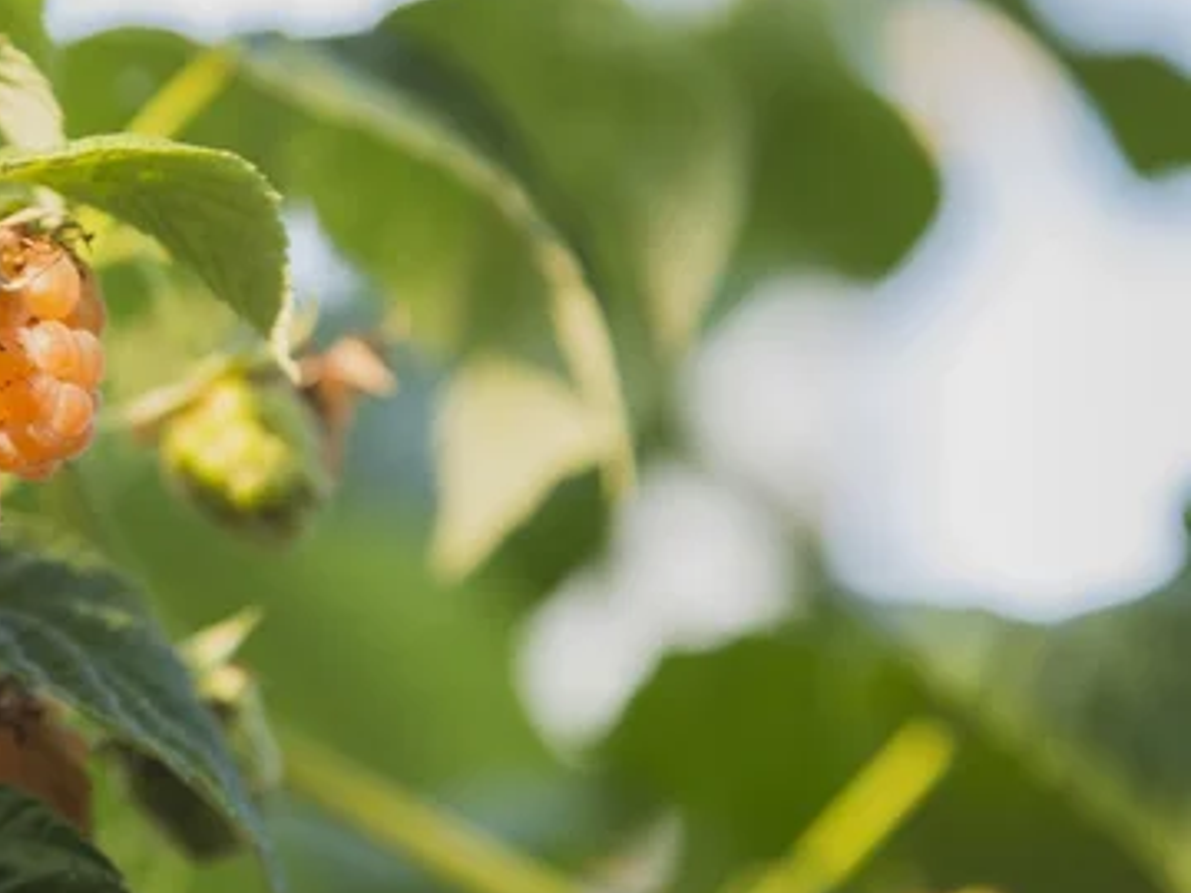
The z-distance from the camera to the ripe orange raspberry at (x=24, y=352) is 30.7cm.
